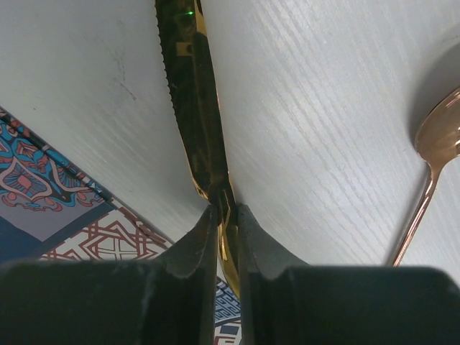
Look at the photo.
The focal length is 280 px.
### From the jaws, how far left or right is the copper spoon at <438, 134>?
right: 9.0 centimeters

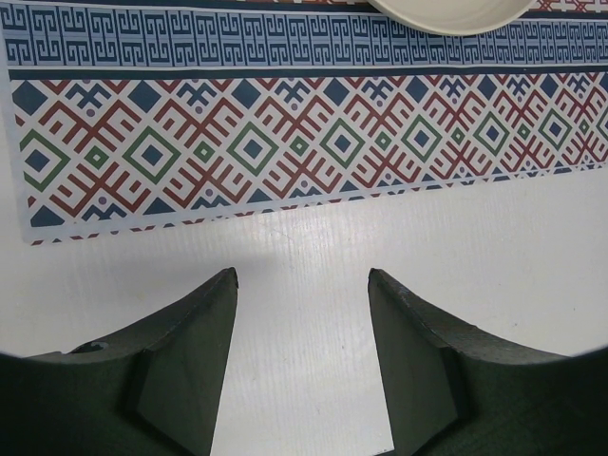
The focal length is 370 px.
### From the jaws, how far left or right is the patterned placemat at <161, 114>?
left: 8.7 centimeters

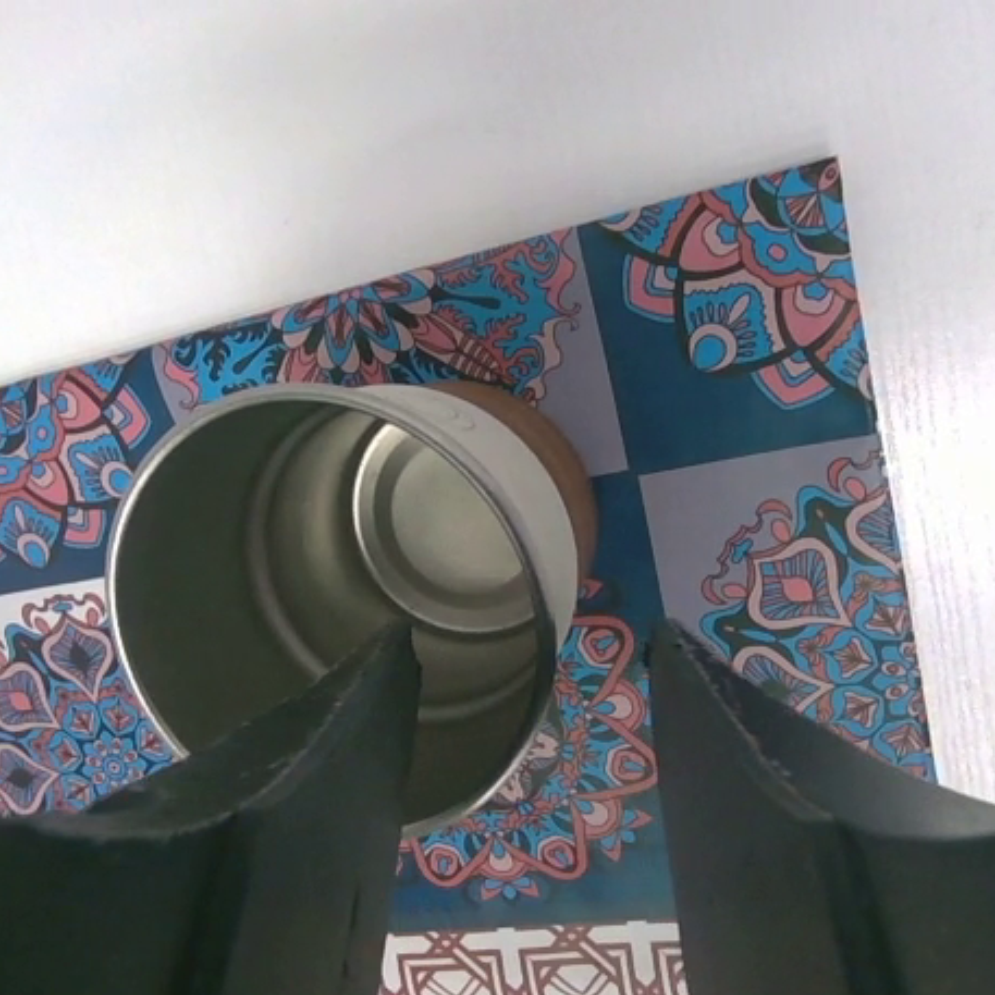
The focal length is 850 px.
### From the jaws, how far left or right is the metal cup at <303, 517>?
left: 5.2 centimeters

